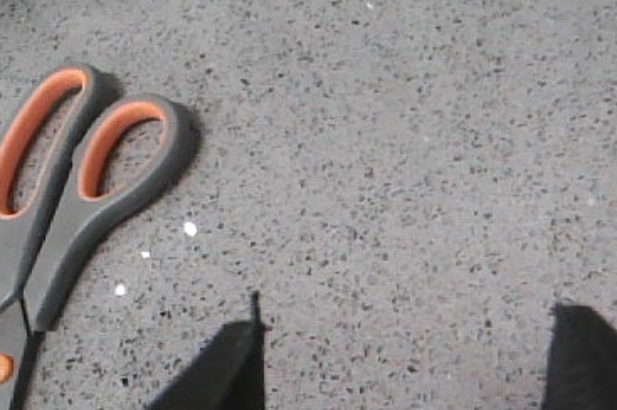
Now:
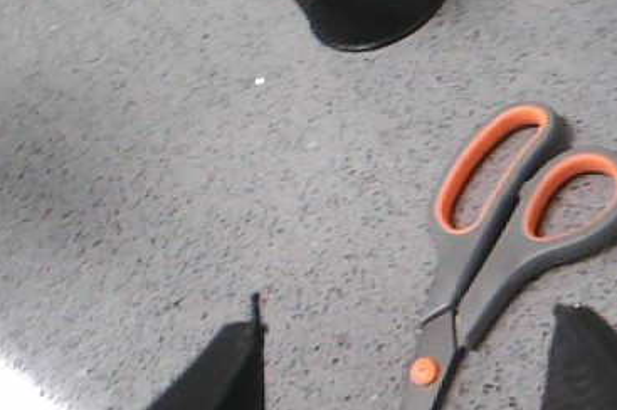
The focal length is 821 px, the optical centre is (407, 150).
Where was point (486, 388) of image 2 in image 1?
[69, 364]
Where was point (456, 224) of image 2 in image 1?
[14, 209]
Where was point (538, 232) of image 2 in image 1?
[99, 193]
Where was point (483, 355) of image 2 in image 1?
[61, 332]
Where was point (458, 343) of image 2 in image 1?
[30, 329]
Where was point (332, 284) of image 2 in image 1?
out of view
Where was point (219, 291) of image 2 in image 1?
out of view
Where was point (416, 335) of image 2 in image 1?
out of view
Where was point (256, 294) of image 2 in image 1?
out of view
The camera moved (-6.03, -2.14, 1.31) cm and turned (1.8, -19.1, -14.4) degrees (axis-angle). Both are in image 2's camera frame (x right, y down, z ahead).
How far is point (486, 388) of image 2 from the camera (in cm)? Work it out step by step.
In image 1: (69, 364)
Lens distortion: small
Without the rotation = (69, 364) rotated by (-1.8, 19.1, 14.4) degrees = (315, 321)
Disparity in x = 315 − 486 = -171 px
Pixels from centre = 315 − 407 = -92 px
Depth = (focal length × move right − pixels from centre × move ahead) / disparity = (821 × (-6.03) − (-92) × 1.31) / (-171) = (-4950.63 − (-120.52)) / (-171) = -4830.11 / (-171) = 28.2 cm
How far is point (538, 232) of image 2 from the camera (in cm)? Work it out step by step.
In image 1: (99, 193)
Lens distortion: small
Without the rotation = (99, 193) rotated by (-1.8, 19.1, 14.4) degrees = (379, 175)
Disparity in x = 379 − 538 = -159 px
Pixels from centre = 379 − 407 = -28 px
Depth = (focal length × move right − pixels from centre × move ahead) / disparity = (821 × (-6.03) − (-28) × 1.31) / (-159) = (-4950.63 − (-36.68)) / (-159) = -4913.95 / (-159) = 30.9 cm
